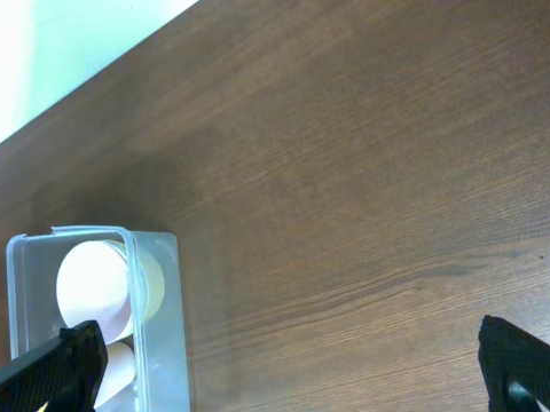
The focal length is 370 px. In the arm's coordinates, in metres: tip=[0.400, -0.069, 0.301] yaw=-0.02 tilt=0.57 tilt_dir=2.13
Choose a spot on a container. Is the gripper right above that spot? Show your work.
Container: at (157, 393)
Going straight down, the gripper lands at: (383, 250)
Error right in the image ≈ -0.237 m
Error up in the image ≈ -0.162 m
Image right, in the arm's axes = (cos(yaw), sin(yaw)) = (cos(-0.02), sin(-0.02)) = (1.000, -0.020)
Image up, in the arm's axes = (-sin(yaw), cos(yaw)) = (0.020, 1.000)
Move = error right * image right + error up * image up = -0.237 * (1.000, -0.020) + (-0.162) * (0.020, 1.000) = (-0.240, -0.157) m
New position = tip + move = (0.400, -0.069) + (-0.240, -0.157) = (0.160, -0.226) m
Distance to move = sqrt((-0.240)^2 + (-0.157)^2) = 0.287 m
Lined up (within 0.02 m)? 0.287 >= 0.02, so no
